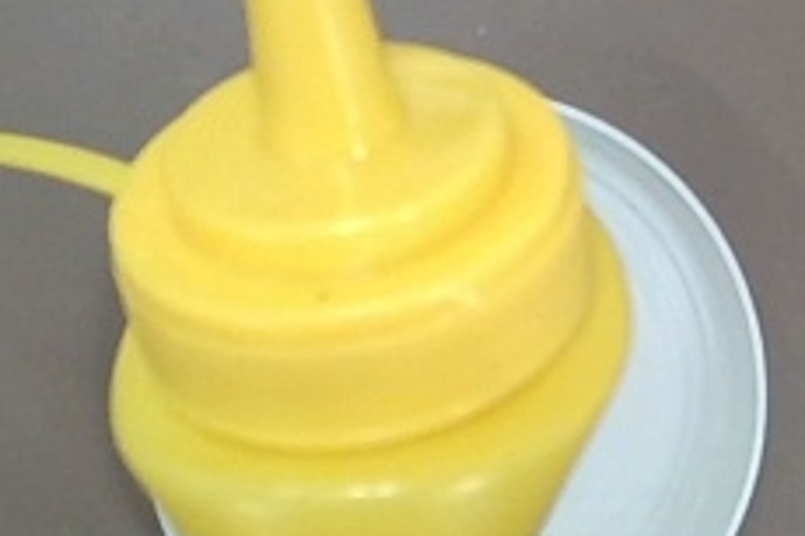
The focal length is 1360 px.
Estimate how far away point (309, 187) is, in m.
0.099
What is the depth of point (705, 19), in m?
0.470
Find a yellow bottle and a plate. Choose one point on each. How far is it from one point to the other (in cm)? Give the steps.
Yellow bottle: pixel (372, 282), depth ≈ 9.7 cm
Plate: pixel (645, 523), depth ≈ 44.5 cm
Offset in the image plane ≈ 13.2 cm
Depth offset = 44.5 - 9.7 = 34.8 cm
Total distance = √(offset in the image plane² + depth offset²) = √(13.2² + 34.8²) = 37.2 cm
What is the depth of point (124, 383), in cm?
10.8
